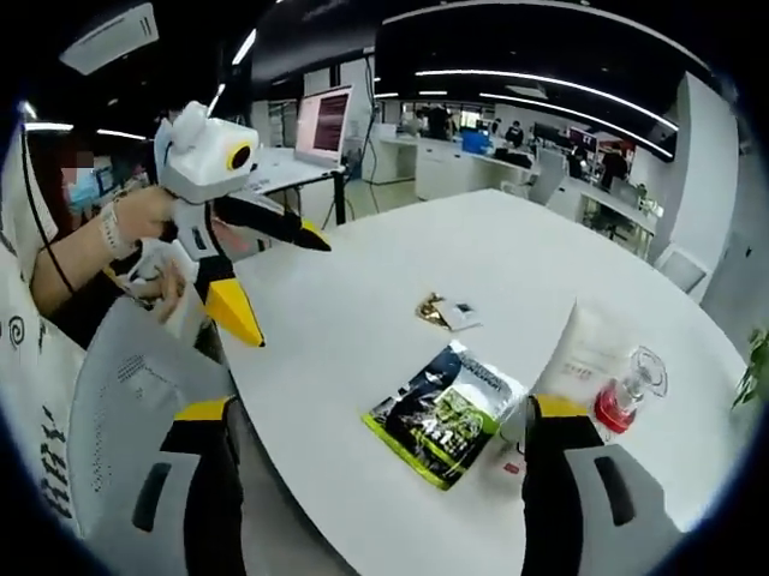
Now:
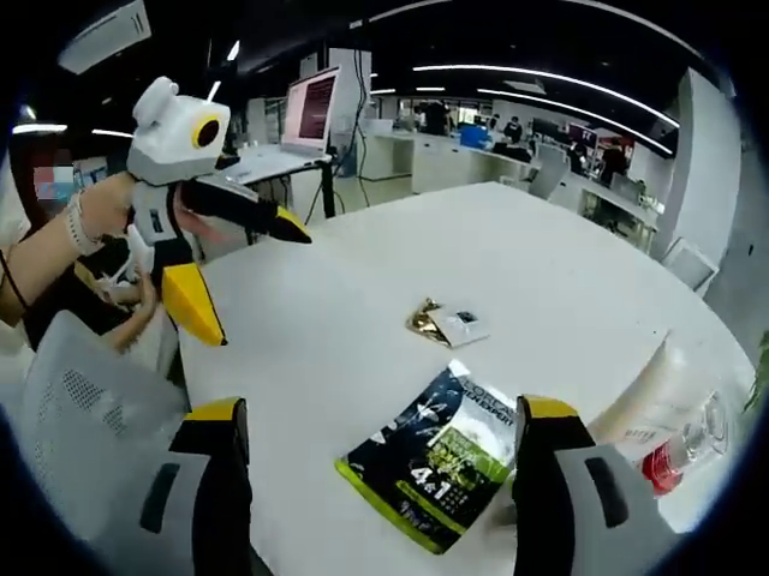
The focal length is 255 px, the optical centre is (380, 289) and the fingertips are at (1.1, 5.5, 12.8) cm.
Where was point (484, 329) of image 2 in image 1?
[478, 317]
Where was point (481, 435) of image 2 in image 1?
[475, 396]
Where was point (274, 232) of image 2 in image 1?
[299, 241]
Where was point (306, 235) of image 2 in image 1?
[327, 244]
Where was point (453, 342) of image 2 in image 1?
[453, 327]
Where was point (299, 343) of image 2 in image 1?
[327, 330]
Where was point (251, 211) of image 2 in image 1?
[278, 223]
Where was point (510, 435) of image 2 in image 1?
[499, 398]
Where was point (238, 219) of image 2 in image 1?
[266, 229]
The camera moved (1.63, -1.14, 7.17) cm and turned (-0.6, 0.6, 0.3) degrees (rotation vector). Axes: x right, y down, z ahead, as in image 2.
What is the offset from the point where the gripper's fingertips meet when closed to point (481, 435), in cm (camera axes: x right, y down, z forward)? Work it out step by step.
In image 1: (475, 396)
Lens distortion: too large to triangulate
Depth by eye: about 18.5 cm
Right of the camera: about 8.8 cm
Down from the camera: about 12.9 cm
Offset = (right, down, depth) - fingertips = (8.8, 12.9, 18.5) - (1.1, 5.5, 12.8) = (7.7, 7.4, 5.7) cm
Would the fingertips close on that exact spot? no
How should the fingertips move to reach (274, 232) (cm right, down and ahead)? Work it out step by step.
In image 1: (299, 241)
Lens distortion: too large to triangulate
Depth by eye: about 22.8 cm
Right of the camera: about -10.3 cm
Down from the camera: about -5.5 cm
Offset = (right, down, depth) - fingertips = (-10.3, -5.5, 22.8) - (1.1, 5.5, 12.8) = (-11.4, -11.0, 10.0) cm
Would the fingertips close on that exact spot? no
